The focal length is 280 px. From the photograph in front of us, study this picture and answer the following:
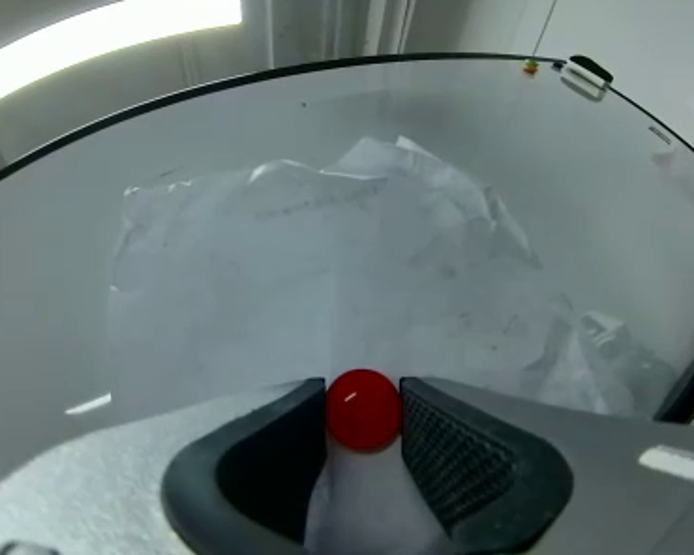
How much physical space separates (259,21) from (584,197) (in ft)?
5.348

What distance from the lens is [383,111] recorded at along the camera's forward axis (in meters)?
0.240

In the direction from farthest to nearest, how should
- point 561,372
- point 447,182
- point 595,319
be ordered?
point 447,182 → point 595,319 → point 561,372

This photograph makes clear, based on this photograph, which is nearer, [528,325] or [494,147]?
[528,325]

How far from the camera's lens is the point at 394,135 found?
21.6 cm

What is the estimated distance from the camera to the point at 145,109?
23.1 centimetres

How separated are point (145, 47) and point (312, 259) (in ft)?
5.003

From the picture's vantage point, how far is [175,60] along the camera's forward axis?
3.312 ft

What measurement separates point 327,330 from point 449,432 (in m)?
0.068

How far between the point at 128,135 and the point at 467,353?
0.323 m

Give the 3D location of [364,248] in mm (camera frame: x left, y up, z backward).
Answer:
(-9, 15, -149)

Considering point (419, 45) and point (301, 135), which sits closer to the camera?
point (301, 135)

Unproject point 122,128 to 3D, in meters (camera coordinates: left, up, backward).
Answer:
(0.227, 0.142, -0.220)

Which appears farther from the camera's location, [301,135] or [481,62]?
[481,62]

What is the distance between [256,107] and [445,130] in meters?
0.181

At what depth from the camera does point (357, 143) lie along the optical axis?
20.8cm

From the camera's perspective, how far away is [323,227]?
15.4 cm

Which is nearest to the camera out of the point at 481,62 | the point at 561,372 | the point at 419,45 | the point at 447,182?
the point at 561,372

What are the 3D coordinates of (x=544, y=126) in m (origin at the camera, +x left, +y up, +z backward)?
(-0.231, 0.172, -0.257)

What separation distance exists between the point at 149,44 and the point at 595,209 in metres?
1.620

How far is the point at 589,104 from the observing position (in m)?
0.340

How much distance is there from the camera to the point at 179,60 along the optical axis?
3.346ft

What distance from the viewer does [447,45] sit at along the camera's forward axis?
1.356 meters
